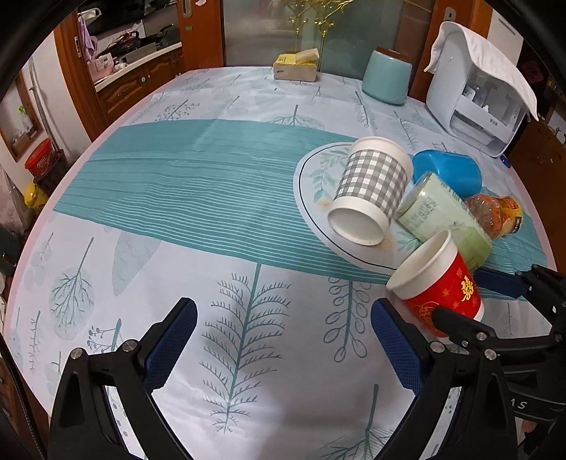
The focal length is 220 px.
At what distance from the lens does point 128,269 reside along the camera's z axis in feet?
0.566

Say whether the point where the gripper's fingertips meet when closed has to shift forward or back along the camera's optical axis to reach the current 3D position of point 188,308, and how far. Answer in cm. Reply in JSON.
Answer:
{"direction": "back", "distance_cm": 2.9}

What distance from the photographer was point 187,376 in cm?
13.2

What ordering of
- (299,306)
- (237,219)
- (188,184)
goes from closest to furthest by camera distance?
(299,306), (237,219), (188,184)

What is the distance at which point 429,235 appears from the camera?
6.81 inches

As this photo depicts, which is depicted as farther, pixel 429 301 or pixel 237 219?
pixel 237 219

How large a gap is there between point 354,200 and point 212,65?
2.278 ft

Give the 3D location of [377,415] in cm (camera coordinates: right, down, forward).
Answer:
(7.6, 13.9, 11.8)

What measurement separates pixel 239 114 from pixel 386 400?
16.55 inches

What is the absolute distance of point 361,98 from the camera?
38.9 cm

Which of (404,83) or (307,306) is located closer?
(307,306)

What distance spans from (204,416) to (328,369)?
0.336 feet

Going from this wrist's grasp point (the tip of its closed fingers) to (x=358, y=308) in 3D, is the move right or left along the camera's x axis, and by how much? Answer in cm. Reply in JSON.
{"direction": "right", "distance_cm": 6.5}

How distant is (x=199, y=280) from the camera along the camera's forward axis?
174 millimetres

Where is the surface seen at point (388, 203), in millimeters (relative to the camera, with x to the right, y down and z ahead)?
(86, -29, 159)

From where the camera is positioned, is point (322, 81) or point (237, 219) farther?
point (322, 81)

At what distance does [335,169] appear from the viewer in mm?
250

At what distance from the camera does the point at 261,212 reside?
212mm

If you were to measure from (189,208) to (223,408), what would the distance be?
0.617 feet

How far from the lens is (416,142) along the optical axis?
0.312 meters

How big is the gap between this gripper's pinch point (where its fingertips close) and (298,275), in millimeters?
52

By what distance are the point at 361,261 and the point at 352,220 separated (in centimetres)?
4.2

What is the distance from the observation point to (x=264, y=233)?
200 millimetres

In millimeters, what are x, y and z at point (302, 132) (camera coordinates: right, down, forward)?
(30, -158, 291)

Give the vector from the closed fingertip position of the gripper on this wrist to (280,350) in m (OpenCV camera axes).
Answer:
(-0.001, 0.048, 0.018)

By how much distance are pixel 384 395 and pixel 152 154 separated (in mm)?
393

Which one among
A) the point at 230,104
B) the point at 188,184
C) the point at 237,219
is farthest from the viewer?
the point at 230,104
